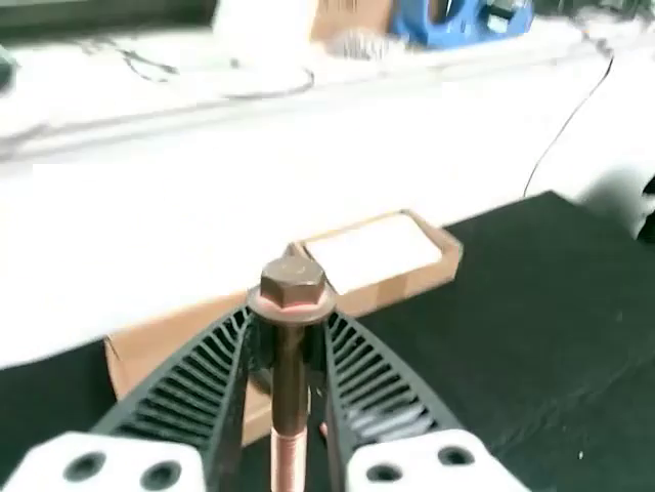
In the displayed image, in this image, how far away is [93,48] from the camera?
0.53 meters

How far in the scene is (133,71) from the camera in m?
0.49

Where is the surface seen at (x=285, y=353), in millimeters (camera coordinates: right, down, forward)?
(-9, 30, 122)

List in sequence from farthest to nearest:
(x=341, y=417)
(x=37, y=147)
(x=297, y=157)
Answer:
(x=297, y=157) > (x=37, y=147) > (x=341, y=417)

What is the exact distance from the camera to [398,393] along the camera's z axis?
8.9cm

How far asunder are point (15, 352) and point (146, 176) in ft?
0.93

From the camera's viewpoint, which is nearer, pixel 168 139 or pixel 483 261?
pixel 168 139

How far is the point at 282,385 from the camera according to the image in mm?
131

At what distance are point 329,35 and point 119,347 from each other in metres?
0.47

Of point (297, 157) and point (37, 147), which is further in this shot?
point (297, 157)

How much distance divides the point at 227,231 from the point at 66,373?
0.26 meters

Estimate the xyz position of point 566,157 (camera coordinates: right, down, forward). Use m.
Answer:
(0.497, -0.165, 0.935)

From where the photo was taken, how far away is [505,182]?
89.2 centimetres

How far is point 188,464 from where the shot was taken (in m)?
0.07

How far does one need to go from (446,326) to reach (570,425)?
7.08 inches

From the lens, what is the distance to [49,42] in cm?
53.9

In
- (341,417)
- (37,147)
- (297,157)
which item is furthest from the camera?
(297,157)

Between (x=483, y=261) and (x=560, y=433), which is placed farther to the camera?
(x=483, y=261)

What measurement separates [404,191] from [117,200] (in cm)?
44.3

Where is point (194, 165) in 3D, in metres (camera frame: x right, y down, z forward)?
(-0.145, -0.088, 0.549)

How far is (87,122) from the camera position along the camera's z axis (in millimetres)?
417

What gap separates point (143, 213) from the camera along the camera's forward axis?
553 mm

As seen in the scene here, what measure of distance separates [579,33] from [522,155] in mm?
220
